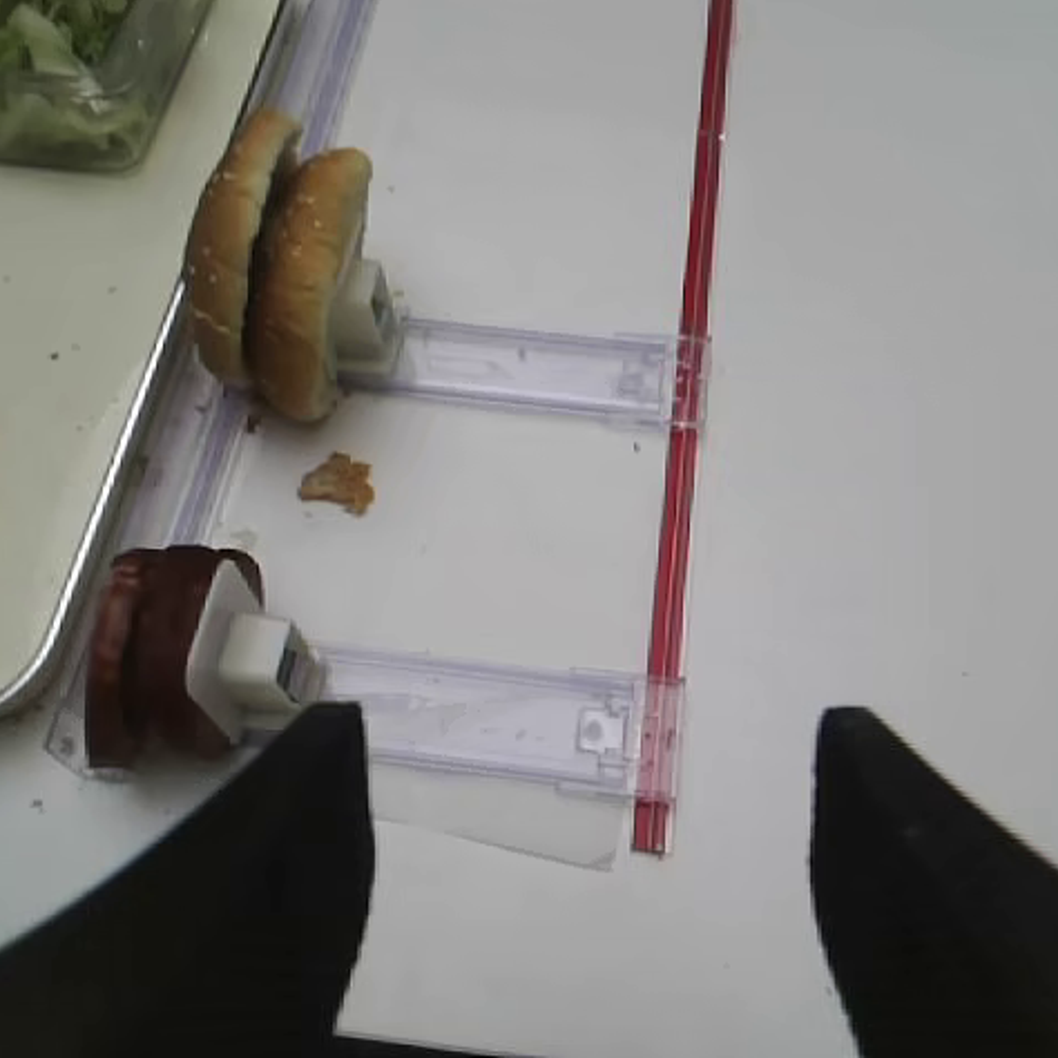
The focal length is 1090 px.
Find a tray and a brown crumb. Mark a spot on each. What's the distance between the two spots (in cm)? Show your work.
Tray: pixel (54, 264), depth ≈ 42.2 cm
Brown crumb: pixel (342, 478), depth ≈ 38.2 cm
Offset in the image plane ≈ 14.5 cm
Depth offset = 42.2 - 38.2 = 4.0 cm
Straight-line distance = √(offset in the image plane² + depth offset²) = √(14.5² + 4.0²) = 15.0 cm
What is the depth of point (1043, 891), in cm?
8.1
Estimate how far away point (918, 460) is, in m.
0.393
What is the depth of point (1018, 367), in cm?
41.4
